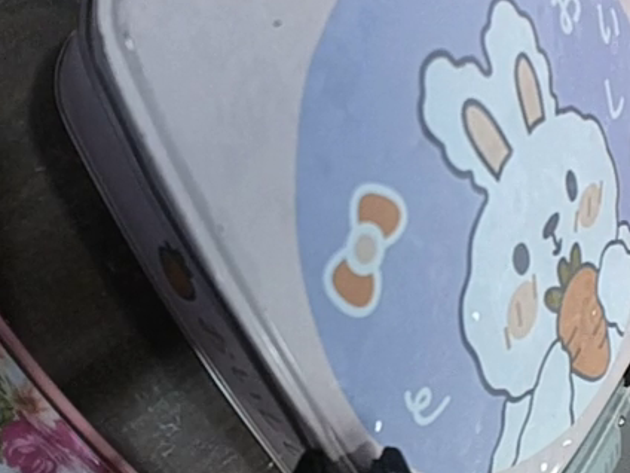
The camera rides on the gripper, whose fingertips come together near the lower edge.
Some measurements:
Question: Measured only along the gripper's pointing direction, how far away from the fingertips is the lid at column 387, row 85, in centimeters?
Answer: 3.0 centimeters

